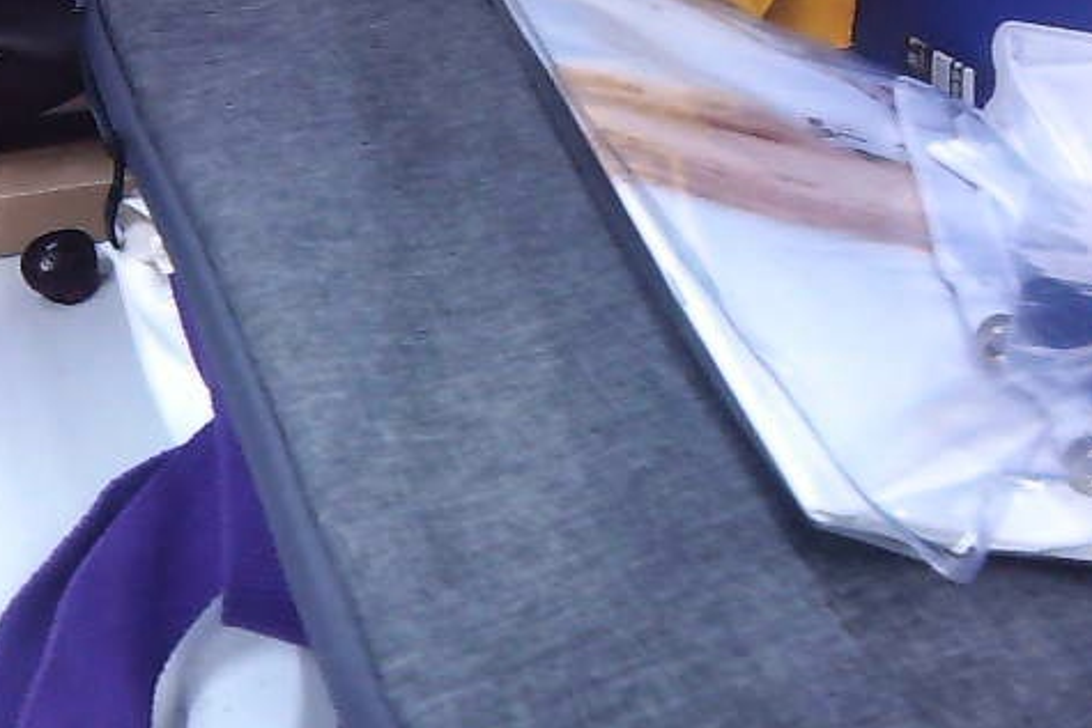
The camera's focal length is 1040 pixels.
Could you tell me the width of the small black ball? In cm, please.
Answer: 3.0 cm
Give me the range from the camera to the small black ball. In cm, please.
Answer: 41.2 cm
